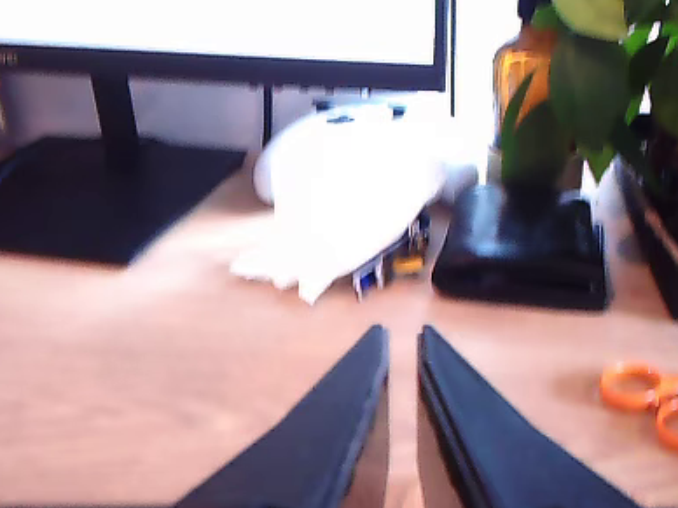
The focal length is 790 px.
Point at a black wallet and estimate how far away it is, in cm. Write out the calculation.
Pixel: (521, 247)
Edges: (446, 240), (604, 253)
Size in pixels = √((604 − 446)² + (253 − 240)²) = 159 px
True size ≈ 8.8 cm
Distance from the camera = focal length × true size / size in pixels = 790 × 8.8 / 159 = 43.7 cm
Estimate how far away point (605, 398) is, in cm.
35.7
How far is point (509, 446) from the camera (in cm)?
9.0
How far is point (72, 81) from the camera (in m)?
0.655
